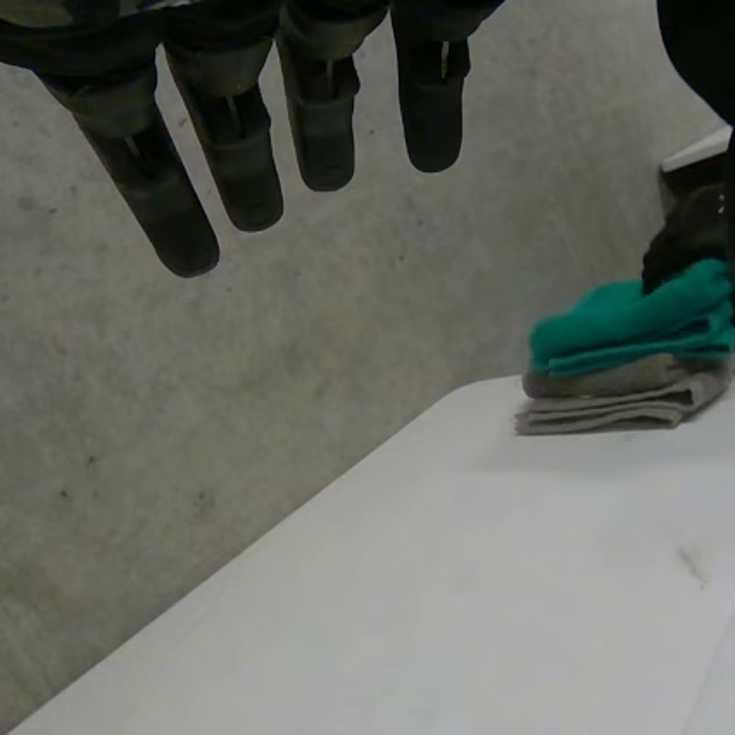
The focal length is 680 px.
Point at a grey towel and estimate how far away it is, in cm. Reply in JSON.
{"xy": [661, 406], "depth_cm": 60.5}
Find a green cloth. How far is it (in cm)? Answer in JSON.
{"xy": [618, 326], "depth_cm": 62.0}
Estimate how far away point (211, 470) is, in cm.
73.3
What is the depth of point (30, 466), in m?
0.60
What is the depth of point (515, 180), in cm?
119.9
